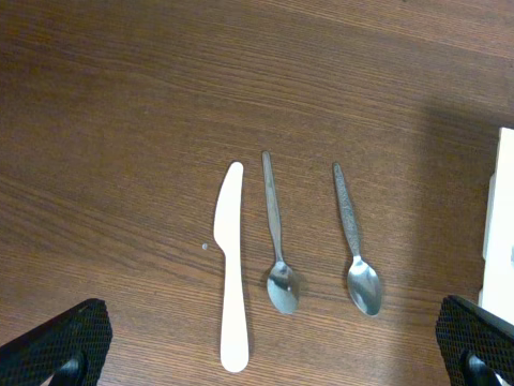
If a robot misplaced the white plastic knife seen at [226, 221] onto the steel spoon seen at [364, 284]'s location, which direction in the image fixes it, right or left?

left

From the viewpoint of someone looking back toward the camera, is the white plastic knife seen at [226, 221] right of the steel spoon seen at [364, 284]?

yes

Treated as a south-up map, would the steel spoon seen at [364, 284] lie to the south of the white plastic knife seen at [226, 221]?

no

